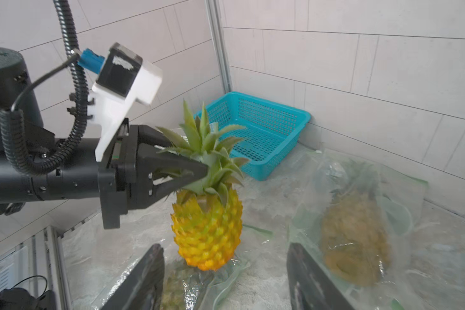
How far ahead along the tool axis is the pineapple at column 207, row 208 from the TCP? 142 mm forward.
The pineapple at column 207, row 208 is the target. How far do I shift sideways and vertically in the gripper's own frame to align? Move 24 mm to the left and 118 mm down.
